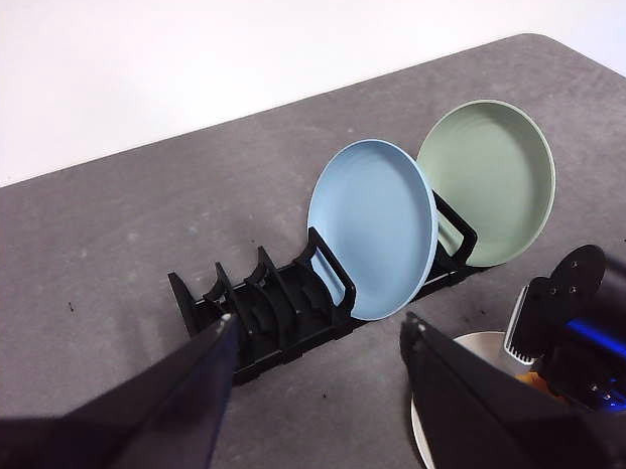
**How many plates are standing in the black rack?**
There are two plates standing in the black rack.

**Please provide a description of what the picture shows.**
The picture shows a grey surface with plates standing in a black rack, while dark gripper fingers appear at the lower edge and a black robotic device is near a white dish at the lower right.

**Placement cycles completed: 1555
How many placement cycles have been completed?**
A total of 1555 placement cycles have been completed.

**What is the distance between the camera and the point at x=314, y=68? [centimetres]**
85.0cm from the camera.

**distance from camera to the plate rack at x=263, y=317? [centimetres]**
Estimated at 53.4cm.

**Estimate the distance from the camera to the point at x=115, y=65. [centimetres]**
Depth: 68.0cm.

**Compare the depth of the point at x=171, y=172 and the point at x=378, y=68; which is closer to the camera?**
The point at x=171, y=172 is in front.

